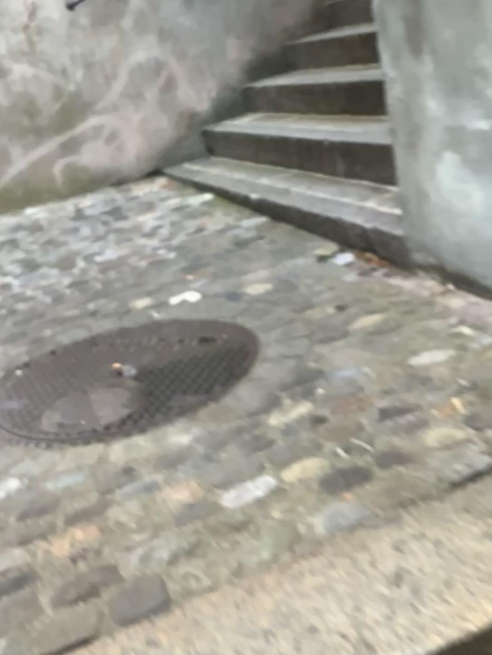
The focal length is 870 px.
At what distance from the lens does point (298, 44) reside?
15.5 ft

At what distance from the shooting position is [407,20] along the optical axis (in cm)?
210

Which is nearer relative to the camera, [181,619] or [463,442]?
[181,619]

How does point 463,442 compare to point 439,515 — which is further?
point 463,442

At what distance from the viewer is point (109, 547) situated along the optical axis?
149 centimetres

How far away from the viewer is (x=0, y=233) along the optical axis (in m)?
4.14

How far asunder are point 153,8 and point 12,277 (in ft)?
7.12

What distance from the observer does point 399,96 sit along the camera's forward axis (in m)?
2.24

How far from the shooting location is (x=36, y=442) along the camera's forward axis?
6.36 ft

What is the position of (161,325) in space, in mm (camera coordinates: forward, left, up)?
(2508, 245, 4)

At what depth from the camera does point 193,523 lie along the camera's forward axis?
1.51m

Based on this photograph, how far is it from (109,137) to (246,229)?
1.78m

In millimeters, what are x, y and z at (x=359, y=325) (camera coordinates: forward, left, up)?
(2189, -285, 4)

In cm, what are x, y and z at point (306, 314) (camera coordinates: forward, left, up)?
(235, -16, 4)

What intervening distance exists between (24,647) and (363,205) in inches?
78.8

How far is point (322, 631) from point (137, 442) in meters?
0.73

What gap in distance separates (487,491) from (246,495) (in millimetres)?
417

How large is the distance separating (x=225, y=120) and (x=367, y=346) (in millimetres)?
2791

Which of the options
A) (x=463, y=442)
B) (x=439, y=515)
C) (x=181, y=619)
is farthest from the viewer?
(x=463, y=442)

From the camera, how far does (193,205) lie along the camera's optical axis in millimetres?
3857

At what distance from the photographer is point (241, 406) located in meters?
1.91

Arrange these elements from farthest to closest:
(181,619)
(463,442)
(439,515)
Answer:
(463,442), (439,515), (181,619)
